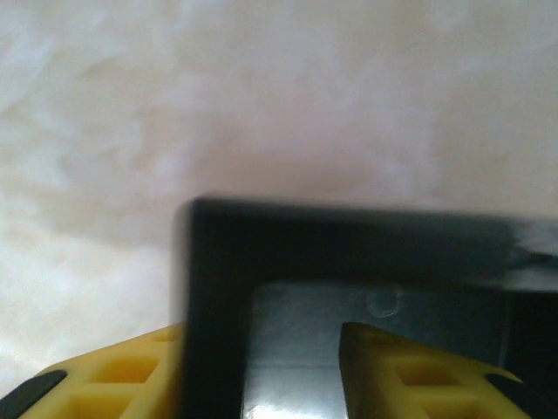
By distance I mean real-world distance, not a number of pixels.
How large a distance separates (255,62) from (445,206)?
84 millimetres

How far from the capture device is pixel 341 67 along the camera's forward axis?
115 millimetres

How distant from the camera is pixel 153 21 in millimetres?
110

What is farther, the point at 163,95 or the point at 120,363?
the point at 163,95

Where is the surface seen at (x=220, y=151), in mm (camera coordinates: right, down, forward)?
(-18, -21, 117)

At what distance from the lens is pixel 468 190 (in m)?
0.12

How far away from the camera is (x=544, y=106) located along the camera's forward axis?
121 millimetres

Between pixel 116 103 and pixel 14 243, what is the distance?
0.197 ft

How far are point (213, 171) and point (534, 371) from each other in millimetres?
141

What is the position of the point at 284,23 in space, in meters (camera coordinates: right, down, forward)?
(0.004, -0.062, 0.112)

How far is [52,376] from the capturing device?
0.203 feet

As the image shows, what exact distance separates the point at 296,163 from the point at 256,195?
1.8cm

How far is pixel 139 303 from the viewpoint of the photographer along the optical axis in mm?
122

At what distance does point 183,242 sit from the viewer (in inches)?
4.72

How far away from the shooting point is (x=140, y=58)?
0.11 meters

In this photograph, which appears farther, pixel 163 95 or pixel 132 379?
pixel 163 95

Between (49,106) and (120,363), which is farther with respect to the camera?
(49,106)
